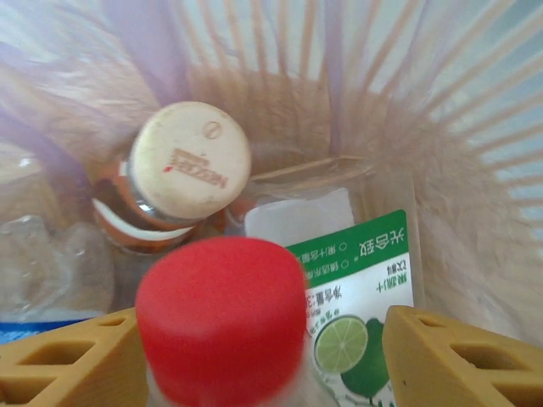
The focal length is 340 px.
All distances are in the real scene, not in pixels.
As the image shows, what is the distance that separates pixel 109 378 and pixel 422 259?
0.376 ft

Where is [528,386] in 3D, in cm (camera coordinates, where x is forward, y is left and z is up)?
(5.8, -4.5, -3.2)

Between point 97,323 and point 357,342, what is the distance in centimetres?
9.1

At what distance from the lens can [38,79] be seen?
9.8 cm

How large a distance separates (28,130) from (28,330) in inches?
3.20

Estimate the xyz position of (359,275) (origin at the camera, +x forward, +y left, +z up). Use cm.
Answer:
(12.5, -3.4, -2.8)

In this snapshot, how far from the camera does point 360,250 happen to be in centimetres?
12.5

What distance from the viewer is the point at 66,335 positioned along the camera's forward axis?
0.073m

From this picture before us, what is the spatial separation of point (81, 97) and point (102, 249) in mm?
86

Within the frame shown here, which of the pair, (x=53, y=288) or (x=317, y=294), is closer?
(x=317, y=294)

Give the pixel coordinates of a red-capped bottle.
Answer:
(222, 305)

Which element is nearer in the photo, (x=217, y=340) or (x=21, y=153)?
(x=217, y=340)

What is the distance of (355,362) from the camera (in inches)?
4.96

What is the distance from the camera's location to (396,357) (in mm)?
85

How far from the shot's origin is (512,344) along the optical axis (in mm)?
68

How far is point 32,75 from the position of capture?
96 millimetres

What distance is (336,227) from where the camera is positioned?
0.125 metres

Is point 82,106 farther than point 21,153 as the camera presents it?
No
